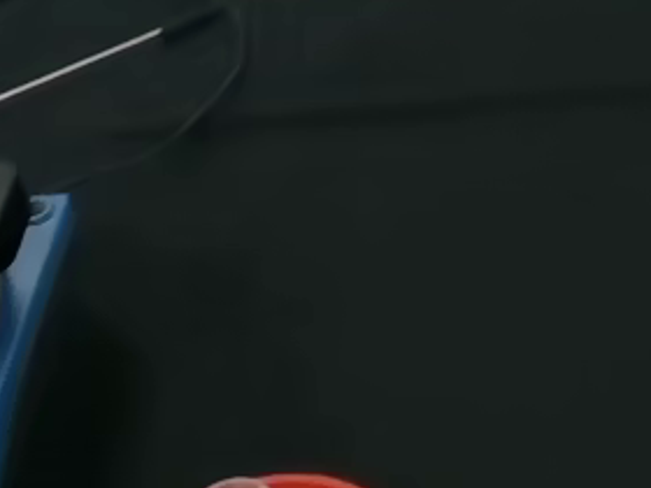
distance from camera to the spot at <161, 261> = 62.3 centimetres.
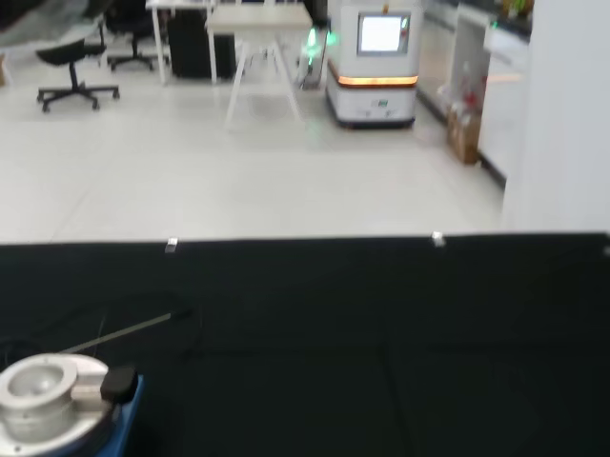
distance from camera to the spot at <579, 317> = 89.1 centimetres.
